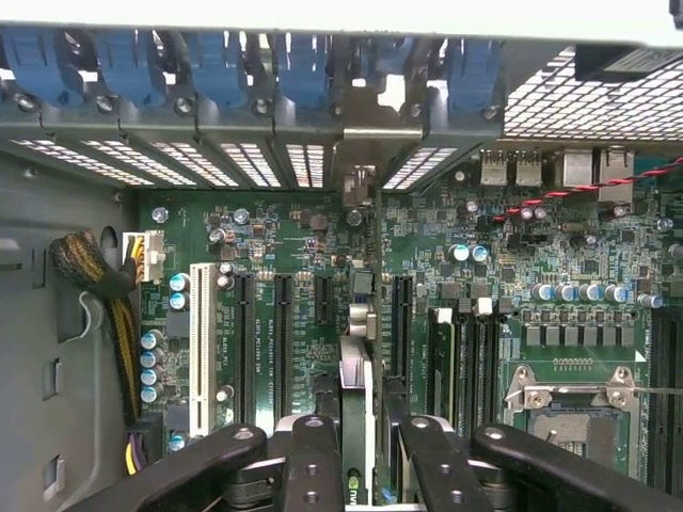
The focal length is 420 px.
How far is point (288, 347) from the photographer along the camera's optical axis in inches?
8.58

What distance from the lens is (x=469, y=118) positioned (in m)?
0.113

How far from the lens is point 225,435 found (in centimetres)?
9.7

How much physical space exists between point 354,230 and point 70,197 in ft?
0.420

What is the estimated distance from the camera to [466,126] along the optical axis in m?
0.113

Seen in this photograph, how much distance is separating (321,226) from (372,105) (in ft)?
0.363

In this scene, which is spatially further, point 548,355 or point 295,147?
point 548,355

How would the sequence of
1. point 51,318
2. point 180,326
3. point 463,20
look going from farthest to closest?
point 180,326, point 51,318, point 463,20

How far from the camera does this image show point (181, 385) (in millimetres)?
217

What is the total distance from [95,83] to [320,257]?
0.133 meters

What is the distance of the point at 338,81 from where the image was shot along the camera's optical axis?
11.0 cm

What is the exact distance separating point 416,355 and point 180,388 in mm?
125

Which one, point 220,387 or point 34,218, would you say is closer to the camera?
point 34,218

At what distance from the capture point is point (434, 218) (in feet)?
0.729

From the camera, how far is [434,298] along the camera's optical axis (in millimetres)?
222

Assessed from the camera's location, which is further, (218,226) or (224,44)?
(218,226)

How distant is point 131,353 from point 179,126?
0.461 feet

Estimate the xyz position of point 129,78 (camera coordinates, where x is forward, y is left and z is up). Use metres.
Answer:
(0.097, 0.049, 0.043)

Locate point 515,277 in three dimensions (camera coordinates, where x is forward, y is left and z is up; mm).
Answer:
(224, -94, -9)

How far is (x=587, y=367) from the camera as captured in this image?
0.226 meters

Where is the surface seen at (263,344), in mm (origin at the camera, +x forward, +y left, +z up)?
(219, 40, -43)

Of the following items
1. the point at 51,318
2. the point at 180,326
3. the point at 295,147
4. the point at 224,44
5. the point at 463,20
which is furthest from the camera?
the point at 180,326

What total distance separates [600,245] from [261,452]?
8.36 inches
